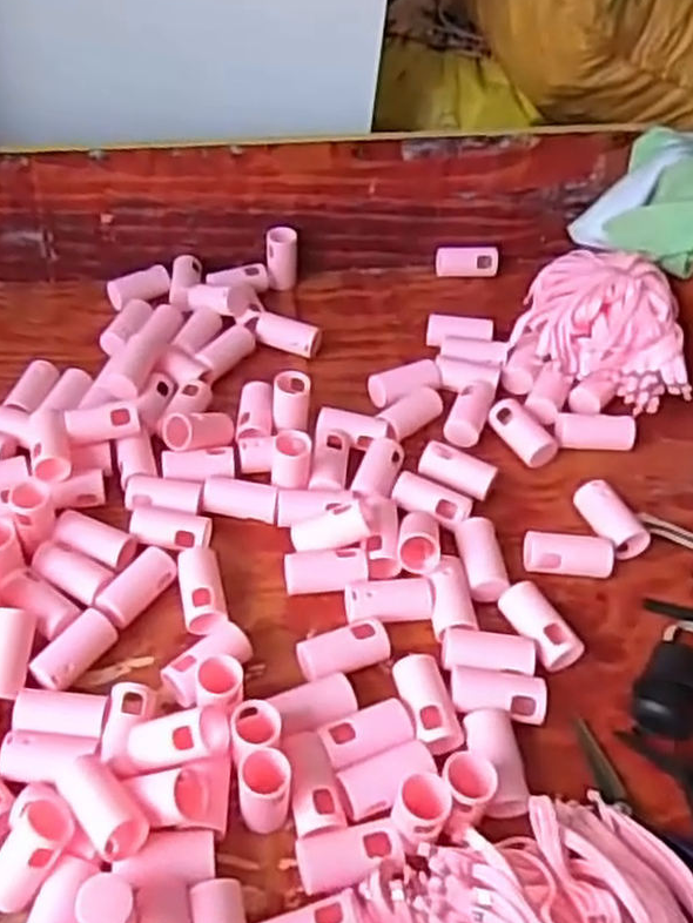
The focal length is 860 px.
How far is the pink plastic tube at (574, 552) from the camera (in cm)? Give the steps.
Opposite edges: (522, 551), (615, 559)
True size ≈ 7.3 cm
Size in the image = √((615 − 522)² + (559 − 551)²) = 93 px
Distance from the camera = focal length × true size ÷ size in the image = 860 × 7.3 ÷ 93 = 67.5 cm
